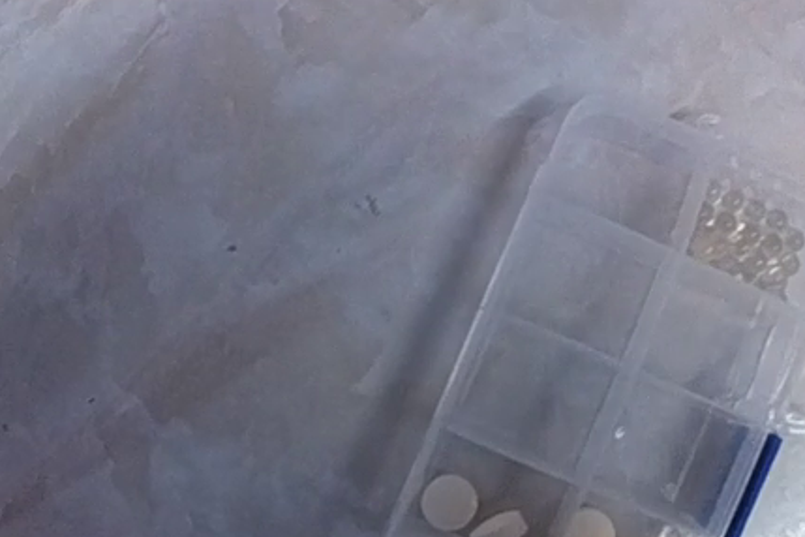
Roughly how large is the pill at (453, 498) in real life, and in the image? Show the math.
Actual span ≈ 1.3 cm
Edge pixels: (429, 523), (469, 483)
Span in the image = √((469 - 429)² + (523 - 483)²) = 57 px
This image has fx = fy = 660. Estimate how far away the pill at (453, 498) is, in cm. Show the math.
Distance from the camera = focal length × actual span / span in the image = 660 × 1.3 / 57 = 15.1 cm
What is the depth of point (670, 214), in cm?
14.6
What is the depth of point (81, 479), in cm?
16.2
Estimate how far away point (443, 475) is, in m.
0.150
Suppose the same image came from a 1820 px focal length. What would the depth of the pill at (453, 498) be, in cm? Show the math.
Distance from the camera = focal length × actual span / span in the image = 1820 × 1.3 / 57 = 41.5 cm
